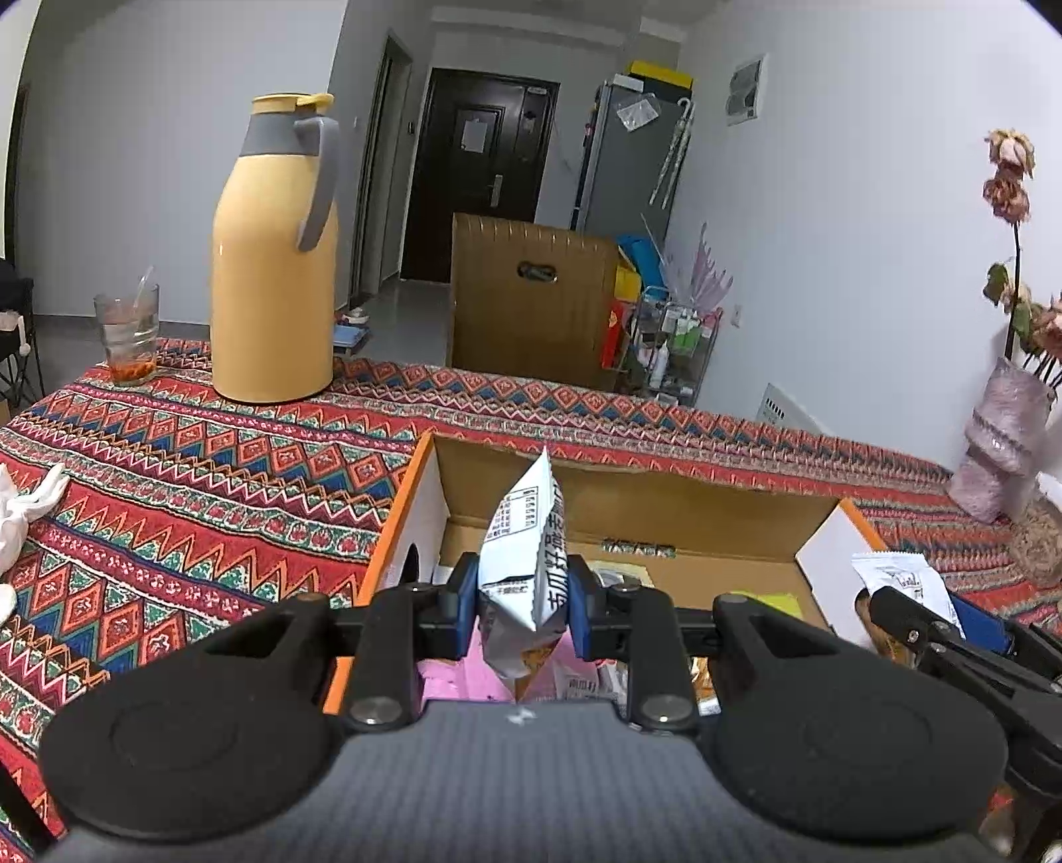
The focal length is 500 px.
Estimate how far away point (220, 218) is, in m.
0.374
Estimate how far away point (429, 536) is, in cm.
29.0
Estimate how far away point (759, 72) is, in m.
1.493
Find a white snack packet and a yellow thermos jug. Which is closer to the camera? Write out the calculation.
White snack packet: at (522, 555), depth ≈ 12.5 cm
Yellow thermos jug: at (274, 220), depth ≈ 37.3 cm
Comparison: 12.5 < 37.3
Answer: white snack packet
